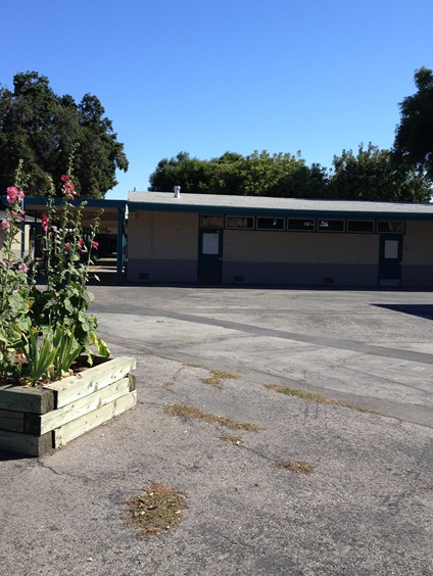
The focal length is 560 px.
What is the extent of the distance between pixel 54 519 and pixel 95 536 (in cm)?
36

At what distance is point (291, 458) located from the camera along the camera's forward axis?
4.71 m

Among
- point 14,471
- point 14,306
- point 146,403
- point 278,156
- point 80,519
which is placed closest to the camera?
point 80,519

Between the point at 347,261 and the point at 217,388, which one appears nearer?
the point at 217,388

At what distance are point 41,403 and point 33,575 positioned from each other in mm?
1592

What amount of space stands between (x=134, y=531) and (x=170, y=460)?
116cm

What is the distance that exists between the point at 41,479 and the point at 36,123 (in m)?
43.6

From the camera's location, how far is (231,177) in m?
46.7

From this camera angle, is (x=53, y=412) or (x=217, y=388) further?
(x=217, y=388)

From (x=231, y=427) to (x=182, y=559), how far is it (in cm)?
231

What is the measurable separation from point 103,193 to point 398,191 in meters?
24.8

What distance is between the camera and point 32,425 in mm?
4435

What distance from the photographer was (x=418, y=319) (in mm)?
14337

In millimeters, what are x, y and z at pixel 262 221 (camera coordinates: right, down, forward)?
(2009, -2893, 24364)

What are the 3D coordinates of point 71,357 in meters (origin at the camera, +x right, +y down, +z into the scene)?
(-1.33, 0.64, 5.19)

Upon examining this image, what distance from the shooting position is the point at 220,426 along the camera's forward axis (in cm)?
542

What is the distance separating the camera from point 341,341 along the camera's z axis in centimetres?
1094

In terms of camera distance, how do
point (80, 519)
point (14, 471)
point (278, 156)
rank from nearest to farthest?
point (80, 519), point (14, 471), point (278, 156)

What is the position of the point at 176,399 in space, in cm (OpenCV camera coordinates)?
(-45, 124, 626)

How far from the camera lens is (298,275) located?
81.0 ft

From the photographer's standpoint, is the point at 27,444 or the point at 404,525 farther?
the point at 27,444

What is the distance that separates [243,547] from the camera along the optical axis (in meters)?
3.26

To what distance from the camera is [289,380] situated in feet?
24.5
